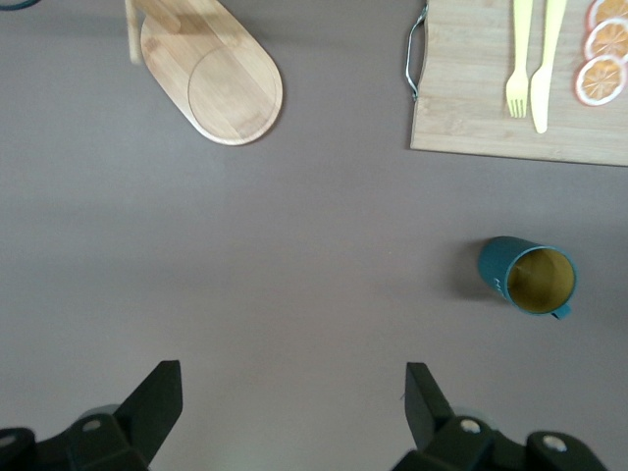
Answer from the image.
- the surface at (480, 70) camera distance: 47.8 centimetres.
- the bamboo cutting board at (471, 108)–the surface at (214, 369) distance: 52.2 centimetres.
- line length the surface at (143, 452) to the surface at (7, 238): 61.1 centimetres.
